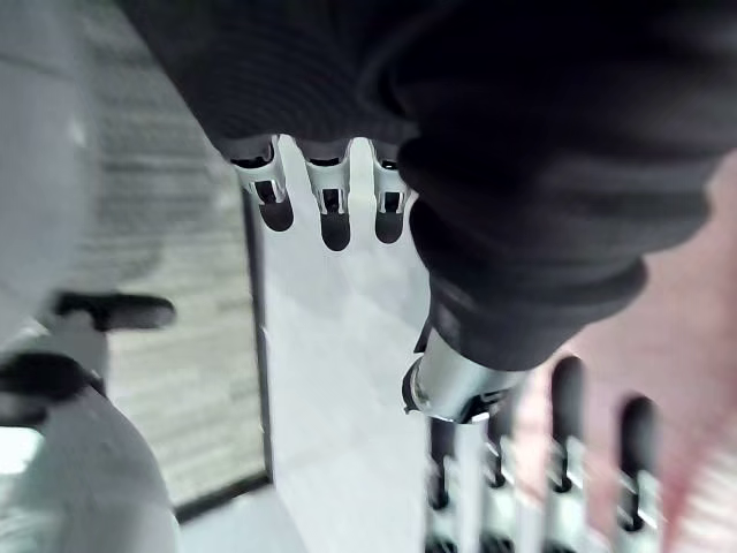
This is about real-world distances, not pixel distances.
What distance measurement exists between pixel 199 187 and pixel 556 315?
745 mm

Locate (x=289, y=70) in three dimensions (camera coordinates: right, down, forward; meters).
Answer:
(-0.019, -0.047, 0.075)

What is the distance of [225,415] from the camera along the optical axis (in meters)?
0.918

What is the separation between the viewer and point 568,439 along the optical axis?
0.143 metres

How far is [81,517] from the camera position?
0.231m

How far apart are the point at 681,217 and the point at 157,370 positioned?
3.045 ft

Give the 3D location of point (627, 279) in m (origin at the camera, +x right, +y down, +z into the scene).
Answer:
(0.050, -0.002, 0.070)

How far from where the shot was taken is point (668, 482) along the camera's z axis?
0.224 metres

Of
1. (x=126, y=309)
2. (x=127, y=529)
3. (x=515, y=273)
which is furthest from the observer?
(x=126, y=309)

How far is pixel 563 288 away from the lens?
0.071 metres

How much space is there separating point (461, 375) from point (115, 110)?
0.687 m

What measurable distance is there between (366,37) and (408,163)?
0.023 meters

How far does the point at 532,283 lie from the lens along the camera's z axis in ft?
0.237

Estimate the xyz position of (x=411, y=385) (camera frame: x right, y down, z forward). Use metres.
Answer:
(0.015, 0.044, 0.156)

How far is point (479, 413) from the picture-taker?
0.142 m

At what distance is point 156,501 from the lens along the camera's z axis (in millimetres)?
269

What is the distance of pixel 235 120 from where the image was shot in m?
0.092

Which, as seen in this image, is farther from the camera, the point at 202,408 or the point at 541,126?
the point at 202,408

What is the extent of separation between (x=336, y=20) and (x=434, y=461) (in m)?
0.165

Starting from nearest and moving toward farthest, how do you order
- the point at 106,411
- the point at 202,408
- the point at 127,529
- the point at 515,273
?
the point at 515,273 → the point at 127,529 → the point at 106,411 → the point at 202,408

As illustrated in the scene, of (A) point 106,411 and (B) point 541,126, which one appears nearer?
(B) point 541,126

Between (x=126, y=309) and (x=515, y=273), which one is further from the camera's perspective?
(x=126, y=309)

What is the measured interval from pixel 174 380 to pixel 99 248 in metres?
0.350
